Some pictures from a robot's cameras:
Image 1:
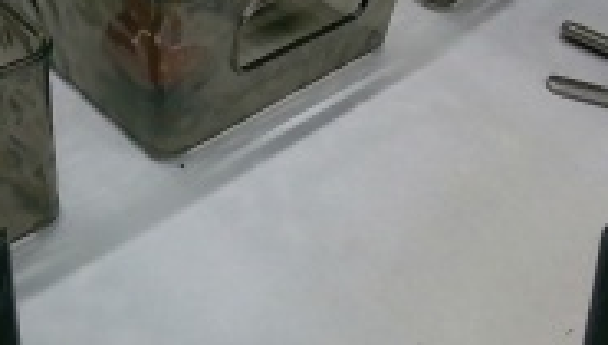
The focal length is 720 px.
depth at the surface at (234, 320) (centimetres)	24.3
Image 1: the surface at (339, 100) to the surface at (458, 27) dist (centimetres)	10.2
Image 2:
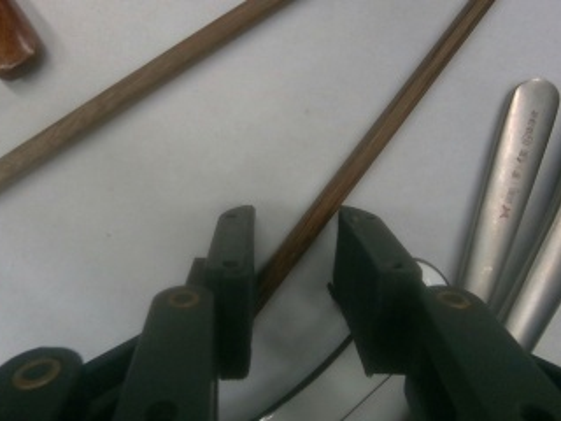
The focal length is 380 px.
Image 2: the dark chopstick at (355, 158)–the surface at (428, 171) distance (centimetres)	2.1
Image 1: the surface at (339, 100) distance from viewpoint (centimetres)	33.9
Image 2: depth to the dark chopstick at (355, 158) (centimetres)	10.7
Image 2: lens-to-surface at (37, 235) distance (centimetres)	10.9
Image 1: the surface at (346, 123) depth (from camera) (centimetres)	32.8
